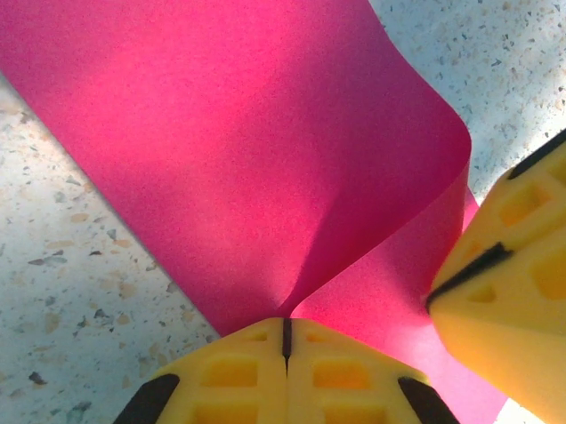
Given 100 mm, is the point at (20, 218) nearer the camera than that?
yep

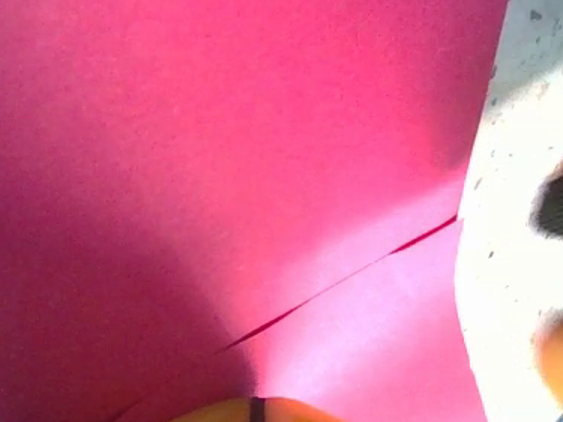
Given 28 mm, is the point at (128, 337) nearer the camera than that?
nope

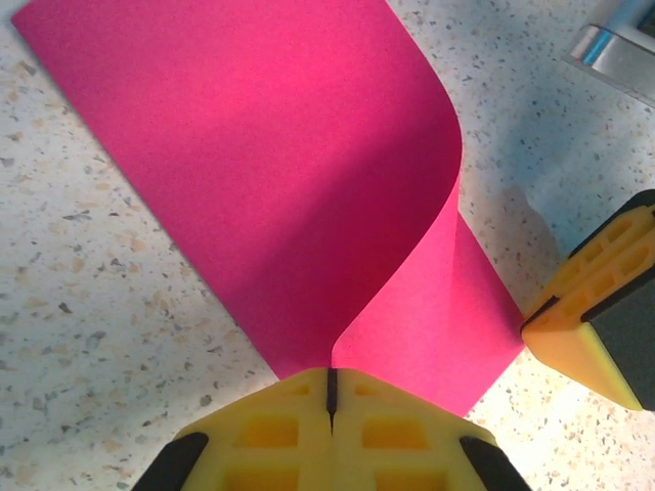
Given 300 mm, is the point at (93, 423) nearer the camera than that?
yep

